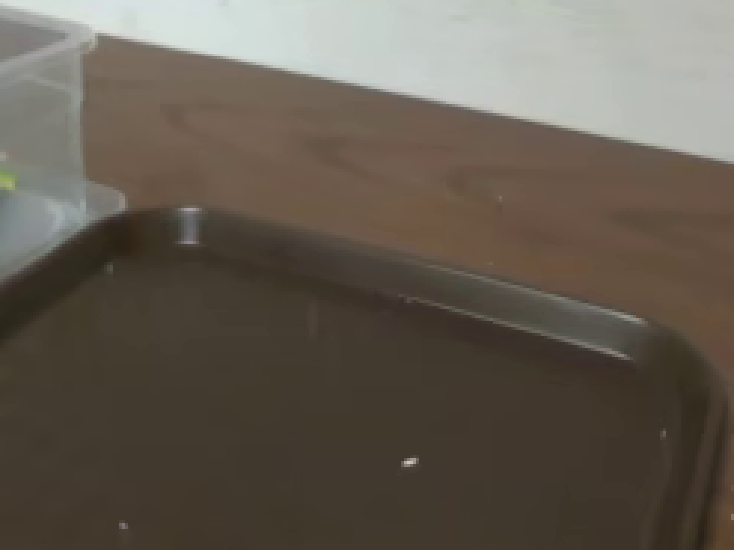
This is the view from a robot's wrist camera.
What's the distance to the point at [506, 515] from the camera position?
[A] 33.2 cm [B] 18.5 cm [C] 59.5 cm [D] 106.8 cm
A
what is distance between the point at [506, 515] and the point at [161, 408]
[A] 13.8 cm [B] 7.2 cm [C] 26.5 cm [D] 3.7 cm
A
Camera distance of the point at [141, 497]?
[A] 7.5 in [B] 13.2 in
B
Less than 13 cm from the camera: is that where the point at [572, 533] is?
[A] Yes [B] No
B
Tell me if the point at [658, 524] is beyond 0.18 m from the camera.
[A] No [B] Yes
B
